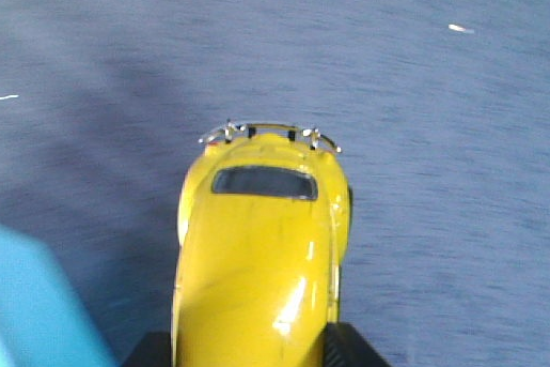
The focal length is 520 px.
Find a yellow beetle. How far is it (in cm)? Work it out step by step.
Pixel: (264, 213)
Edges: (174, 312), (336, 320)
Apparent span = sqrt((336 - 174)^2 + (320 - 312)^2) = 162 px
Actual span ≈ 3.7 cm
Distance = focal length * actual span / apparent span = 520 * 3.7 / 162 = 11.9 cm
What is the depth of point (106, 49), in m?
0.41
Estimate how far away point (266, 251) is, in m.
0.12
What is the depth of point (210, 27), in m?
0.38
